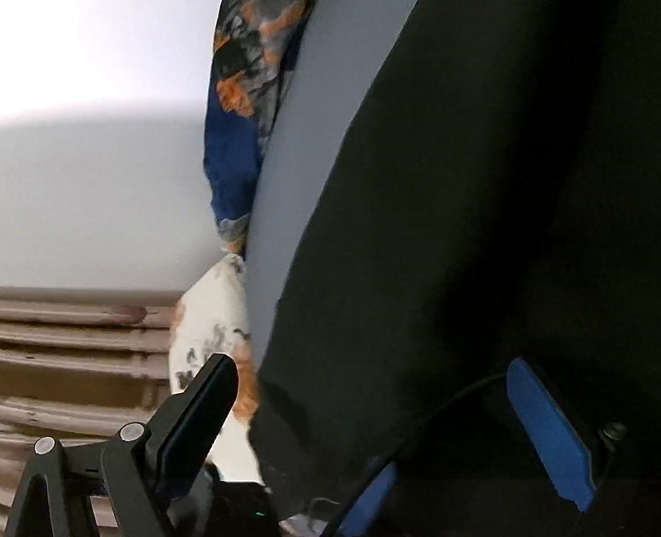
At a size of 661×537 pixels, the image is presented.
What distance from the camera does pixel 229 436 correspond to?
686mm

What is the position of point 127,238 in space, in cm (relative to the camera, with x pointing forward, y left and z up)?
(86.6, 56.9, 7.7)

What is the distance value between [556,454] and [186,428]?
94 mm

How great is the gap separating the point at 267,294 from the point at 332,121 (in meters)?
0.314

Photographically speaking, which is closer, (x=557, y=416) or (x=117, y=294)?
(x=557, y=416)

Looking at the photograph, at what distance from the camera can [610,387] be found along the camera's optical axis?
73 mm

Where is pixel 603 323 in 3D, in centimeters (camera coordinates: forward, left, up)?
(7.9, -7.7, -1.7)

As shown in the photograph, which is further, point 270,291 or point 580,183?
point 270,291

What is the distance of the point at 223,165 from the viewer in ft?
1.938

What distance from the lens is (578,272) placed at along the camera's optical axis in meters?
0.087

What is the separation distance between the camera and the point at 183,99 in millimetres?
552

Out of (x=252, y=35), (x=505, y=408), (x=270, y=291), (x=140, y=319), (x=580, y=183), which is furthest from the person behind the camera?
(x=140, y=319)

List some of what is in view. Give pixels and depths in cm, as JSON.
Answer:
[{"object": "white floral pillow", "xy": [206, 328], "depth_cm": 82.2}]

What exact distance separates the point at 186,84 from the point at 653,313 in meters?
0.665

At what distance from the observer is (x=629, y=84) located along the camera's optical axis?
0.062m

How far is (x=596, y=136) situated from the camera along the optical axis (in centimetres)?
7.6

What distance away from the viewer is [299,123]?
1.264ft

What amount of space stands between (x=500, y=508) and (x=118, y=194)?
880mm
